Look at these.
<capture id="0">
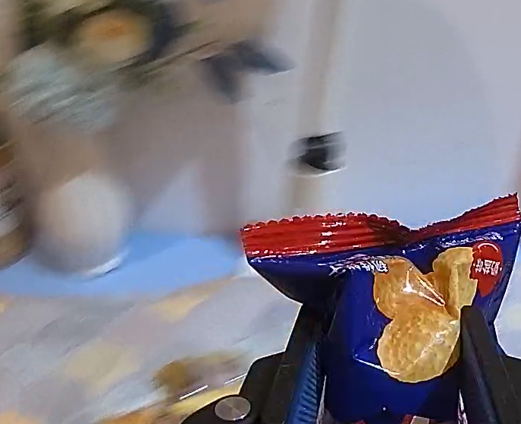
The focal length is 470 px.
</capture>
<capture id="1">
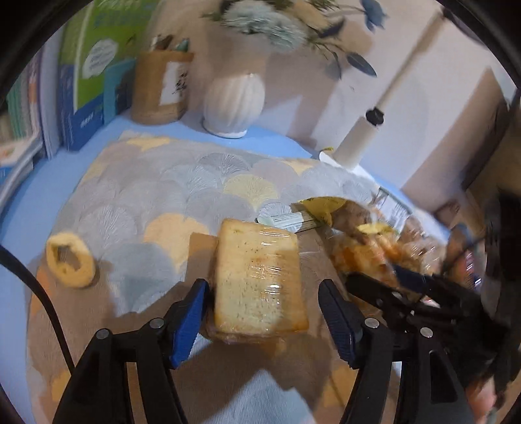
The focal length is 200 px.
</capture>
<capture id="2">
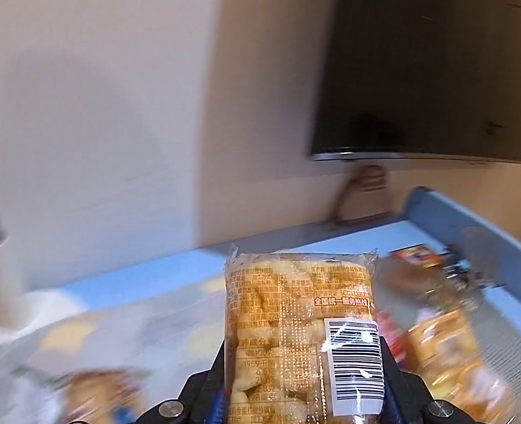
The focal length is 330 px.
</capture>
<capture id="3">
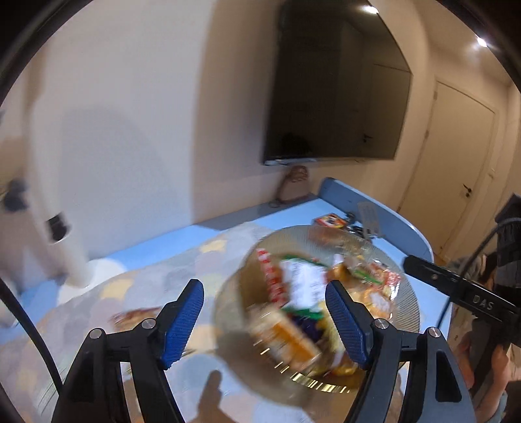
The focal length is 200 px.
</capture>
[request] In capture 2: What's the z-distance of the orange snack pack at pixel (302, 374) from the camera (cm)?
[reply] 8.1
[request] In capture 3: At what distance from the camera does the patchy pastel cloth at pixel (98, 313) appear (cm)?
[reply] 19.3
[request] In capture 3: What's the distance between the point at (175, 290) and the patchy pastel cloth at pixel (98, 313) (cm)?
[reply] 12.9
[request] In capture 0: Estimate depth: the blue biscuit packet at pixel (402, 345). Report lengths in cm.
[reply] 10.5
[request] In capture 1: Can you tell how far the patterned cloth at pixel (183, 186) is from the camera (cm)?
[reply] 17.7
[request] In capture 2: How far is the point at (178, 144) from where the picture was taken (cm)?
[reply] 37.5
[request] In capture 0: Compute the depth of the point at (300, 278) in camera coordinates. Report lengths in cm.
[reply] 11.4
